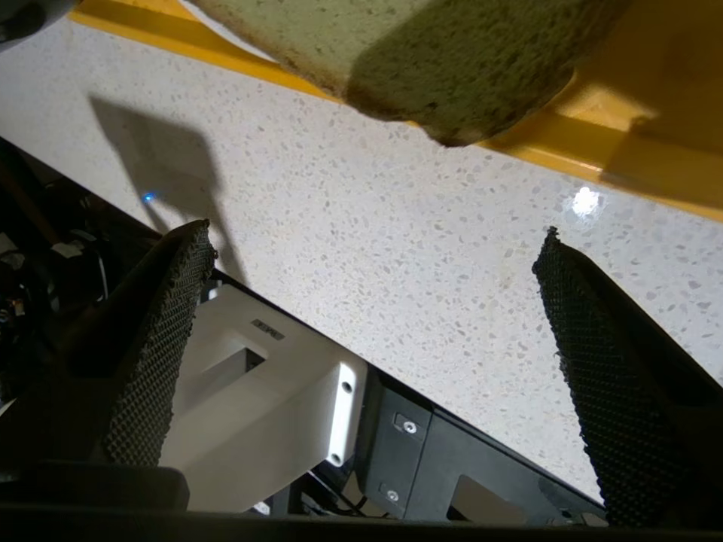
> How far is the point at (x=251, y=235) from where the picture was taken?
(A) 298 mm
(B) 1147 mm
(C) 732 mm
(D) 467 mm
A
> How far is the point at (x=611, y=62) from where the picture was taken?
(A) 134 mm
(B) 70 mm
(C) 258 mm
A
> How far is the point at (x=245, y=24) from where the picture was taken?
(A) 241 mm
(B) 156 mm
B
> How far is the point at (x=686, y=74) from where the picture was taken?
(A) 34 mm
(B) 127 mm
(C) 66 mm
B
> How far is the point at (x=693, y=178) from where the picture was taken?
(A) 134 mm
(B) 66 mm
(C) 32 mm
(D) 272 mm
A
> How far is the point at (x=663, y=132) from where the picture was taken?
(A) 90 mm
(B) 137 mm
B
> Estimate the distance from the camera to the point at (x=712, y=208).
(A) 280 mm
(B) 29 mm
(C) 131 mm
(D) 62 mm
C
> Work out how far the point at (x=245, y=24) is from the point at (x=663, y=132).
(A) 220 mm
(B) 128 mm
B
